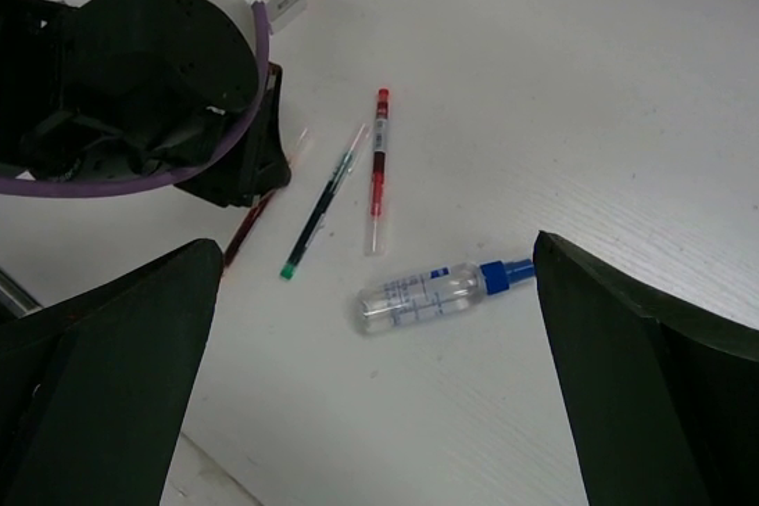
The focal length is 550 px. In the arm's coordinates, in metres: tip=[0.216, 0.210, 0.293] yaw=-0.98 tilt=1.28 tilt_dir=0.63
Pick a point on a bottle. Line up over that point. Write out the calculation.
Bottle: at (435, 294)
Going straight down, the gripper lands at: (440, 347)
Offset right in the picture ≈ 0.000 m
Offset up in the picture ≈ 0.032 m
Picture right, in the arm's axes = (cos(yaw), sin(yaw)) = (cos(-0.98), sin(-0.98)) = (0.557, -0.830)
Picture up, in the arm's axes = (-sin(yaw), cos(yaw)) = (0.830, 0.557)
Move = offset right × picture right + offset up × picture up = 0.000 × (0.557, -0.830) + 0.032 × (0.830, 0.557) = (0.027, 0.018) m
Goal = tip + move = (0.216, 0.210) + (0.027, 0.018) = (0.243, 0.228) m
Distance to move = √(0.027² + 0.018²) = 0.032 m
Lined up already (within 0.02 m)? 0.032 ≥ 0.02, so no
